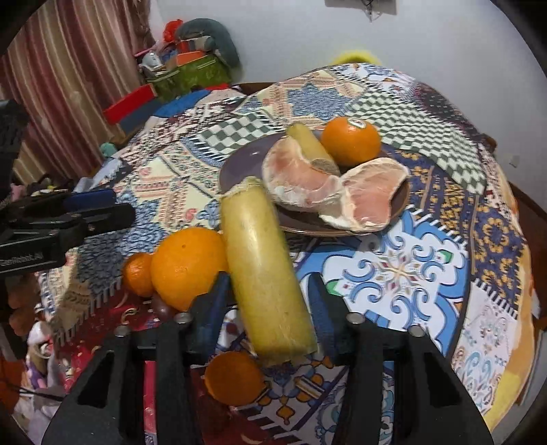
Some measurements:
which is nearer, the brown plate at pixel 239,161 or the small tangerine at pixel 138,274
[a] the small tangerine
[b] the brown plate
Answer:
[a]
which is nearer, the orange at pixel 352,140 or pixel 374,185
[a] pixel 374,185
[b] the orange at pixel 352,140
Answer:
[a]
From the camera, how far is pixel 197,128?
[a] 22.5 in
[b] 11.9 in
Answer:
[b]
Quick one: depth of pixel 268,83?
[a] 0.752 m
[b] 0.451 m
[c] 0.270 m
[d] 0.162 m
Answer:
[a]
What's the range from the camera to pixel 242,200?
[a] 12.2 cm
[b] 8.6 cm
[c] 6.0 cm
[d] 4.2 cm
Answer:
[a]
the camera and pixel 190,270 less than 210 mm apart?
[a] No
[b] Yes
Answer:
[b]
